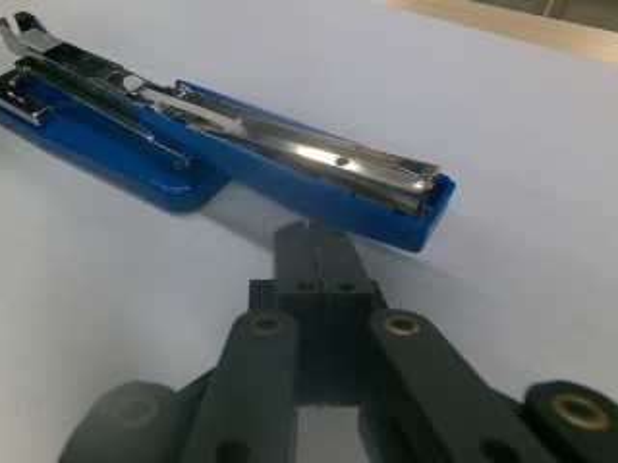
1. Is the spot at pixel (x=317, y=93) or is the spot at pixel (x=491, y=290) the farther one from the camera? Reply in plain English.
As for the spot at pixel (x=317, y=93) and the spot at pixel (x=491, y=290), the farther away is the spot at pixel (x=317, y=93).
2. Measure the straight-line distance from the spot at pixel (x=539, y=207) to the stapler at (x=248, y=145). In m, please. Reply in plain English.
The segment joining the spot at pixel (x=539, y=207) and the stapler at (x=248, y=145) has a length of 0.116 m.
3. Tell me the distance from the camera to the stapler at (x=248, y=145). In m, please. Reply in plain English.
The stapler at (x=248, y=145) is at a depth of 0.141 m.
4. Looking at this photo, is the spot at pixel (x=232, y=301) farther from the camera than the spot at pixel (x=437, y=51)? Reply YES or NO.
NO
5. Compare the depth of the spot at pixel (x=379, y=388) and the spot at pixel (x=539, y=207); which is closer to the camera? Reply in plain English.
Of the spot at pixel (x=539, y=207) and the spot at pixel (x=379, y=388), the one nearer the lens is the spot at pixel (x=379, y=388).
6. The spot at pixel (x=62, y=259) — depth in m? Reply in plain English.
Relative to the camera, the spot at pixel (x=62, y=259) sits at a depth of 0.143 m.
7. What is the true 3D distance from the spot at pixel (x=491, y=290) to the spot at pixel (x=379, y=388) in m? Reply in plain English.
The Euclidean distance from the spot at pixel (x=491, y=290) to the spot at pixel (x=379, y=388) measures 0.092 m.
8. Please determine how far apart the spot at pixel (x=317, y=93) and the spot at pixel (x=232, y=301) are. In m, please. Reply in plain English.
The Euclidean distance from the spot at pixel (x=317, y=93) to the spot at pixel (x=232, y=301) measures 0.130 m.
